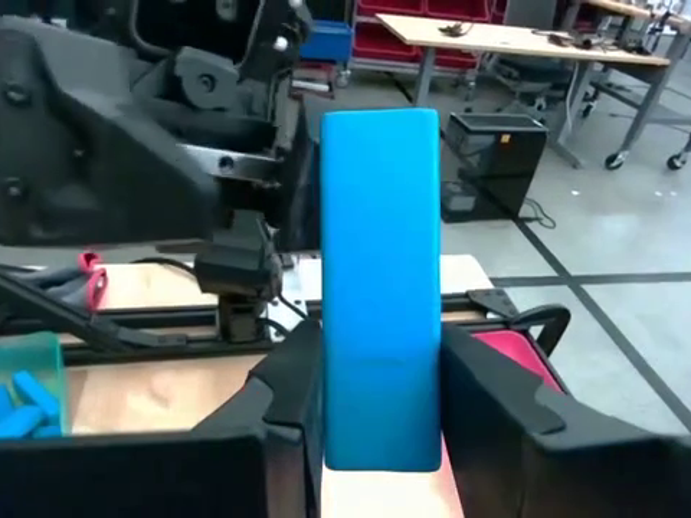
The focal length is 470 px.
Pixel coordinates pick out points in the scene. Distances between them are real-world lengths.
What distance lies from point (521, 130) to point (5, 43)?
2.494 metres

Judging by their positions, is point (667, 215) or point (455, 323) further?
point (667, 215)

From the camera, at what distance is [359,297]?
0.311ft

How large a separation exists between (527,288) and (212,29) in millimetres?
2186

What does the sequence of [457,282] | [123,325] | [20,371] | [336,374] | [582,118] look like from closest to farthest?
[336,374], [20,371], [123,325], [457,282], [582,118]

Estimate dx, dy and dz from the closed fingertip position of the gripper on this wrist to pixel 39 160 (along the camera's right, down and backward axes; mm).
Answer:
(-90, -45, -12)

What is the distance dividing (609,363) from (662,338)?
1.186 feet

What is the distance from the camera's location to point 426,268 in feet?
0.311

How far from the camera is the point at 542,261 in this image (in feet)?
7.732

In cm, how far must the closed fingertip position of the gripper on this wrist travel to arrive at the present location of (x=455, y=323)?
54.7

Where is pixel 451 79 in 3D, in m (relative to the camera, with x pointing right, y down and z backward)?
(0.993, -1.684, -4.380)

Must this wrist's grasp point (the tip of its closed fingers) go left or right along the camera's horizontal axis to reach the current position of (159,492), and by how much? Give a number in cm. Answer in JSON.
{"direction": "left", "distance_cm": 2.3}

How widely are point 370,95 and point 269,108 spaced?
381.8cm

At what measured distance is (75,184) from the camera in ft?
0.408

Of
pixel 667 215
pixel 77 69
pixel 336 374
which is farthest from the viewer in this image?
pixel 667 215

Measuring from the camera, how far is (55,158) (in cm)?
12.3

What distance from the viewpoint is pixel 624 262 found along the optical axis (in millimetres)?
2435

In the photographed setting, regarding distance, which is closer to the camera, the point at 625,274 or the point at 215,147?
the point at 215,147

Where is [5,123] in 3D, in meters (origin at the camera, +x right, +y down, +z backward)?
(-0.086, -0.034, -0.115)

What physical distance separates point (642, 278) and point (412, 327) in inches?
106.20

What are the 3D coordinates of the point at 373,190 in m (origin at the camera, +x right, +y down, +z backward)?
(0.006, -0.014, -0.096)

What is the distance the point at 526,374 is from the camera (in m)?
0.078

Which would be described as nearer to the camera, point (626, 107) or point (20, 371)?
point (20, 371)

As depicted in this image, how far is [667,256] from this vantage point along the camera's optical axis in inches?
99.82

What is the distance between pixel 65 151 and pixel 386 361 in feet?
0.335

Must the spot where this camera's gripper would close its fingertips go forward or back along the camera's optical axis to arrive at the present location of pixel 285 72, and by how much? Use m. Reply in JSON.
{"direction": "forward", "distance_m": 0.079}

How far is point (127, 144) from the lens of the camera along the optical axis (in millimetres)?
99
